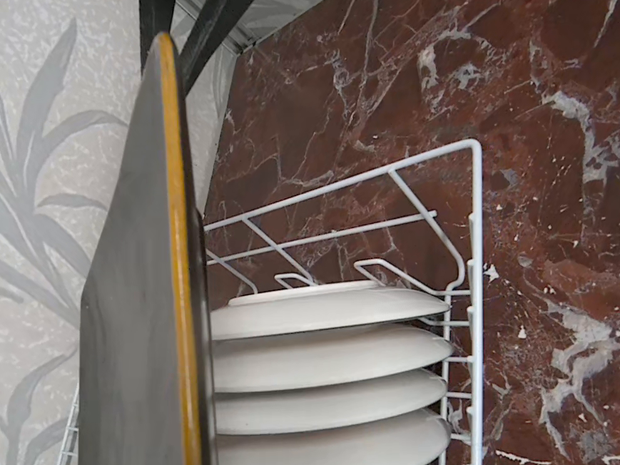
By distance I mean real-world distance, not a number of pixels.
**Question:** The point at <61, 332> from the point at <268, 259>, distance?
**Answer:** 10.7 inches.

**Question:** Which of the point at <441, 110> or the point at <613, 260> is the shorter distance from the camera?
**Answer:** The point at <613, 260>.

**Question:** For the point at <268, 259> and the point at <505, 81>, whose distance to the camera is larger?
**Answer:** The point at <268, 259>.

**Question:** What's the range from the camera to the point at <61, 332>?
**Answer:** 21.4 inches.

